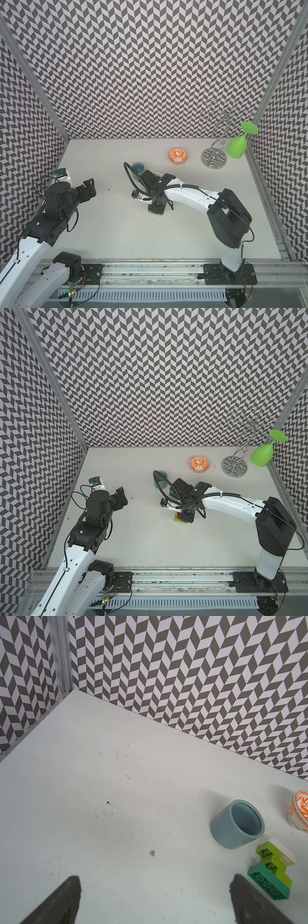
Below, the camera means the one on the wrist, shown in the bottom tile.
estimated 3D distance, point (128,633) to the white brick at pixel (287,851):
0.600 m
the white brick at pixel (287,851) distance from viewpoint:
0.371 m
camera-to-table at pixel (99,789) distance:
0.361 m
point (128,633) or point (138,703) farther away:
point (138,703)
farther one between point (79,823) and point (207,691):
point (207,691)
